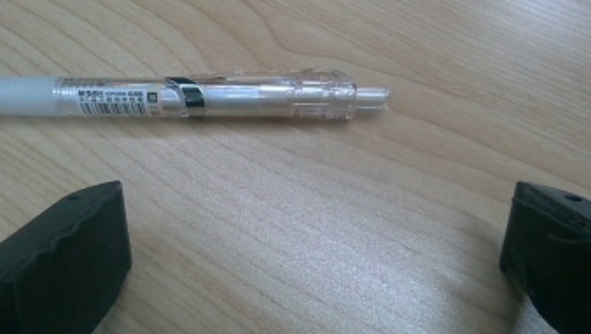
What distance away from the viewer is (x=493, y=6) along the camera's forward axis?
14.2 centimetres

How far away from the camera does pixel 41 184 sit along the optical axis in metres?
0.10

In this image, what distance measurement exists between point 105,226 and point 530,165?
113 millimetres

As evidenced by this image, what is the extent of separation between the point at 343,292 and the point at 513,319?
0.135ft

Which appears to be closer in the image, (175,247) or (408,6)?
(175,247)

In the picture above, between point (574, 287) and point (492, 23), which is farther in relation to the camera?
point (492, 23)

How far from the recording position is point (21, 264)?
0.05 meters

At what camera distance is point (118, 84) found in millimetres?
109

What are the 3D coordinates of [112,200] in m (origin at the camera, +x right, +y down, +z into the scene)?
(-0.037, 0.007, 0.075)

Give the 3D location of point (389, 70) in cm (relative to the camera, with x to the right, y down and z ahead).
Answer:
(3.0, -3.1, 12.6)

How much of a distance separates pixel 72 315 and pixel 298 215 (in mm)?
56

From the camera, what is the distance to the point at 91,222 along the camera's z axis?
0.226ft

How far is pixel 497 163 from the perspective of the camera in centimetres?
11.1

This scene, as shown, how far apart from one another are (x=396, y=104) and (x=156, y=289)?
0.286 feet

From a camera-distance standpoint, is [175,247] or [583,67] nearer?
[175,247]

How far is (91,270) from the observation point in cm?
6.9

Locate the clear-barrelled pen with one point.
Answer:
[175, 97]

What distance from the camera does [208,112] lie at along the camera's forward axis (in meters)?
0.11
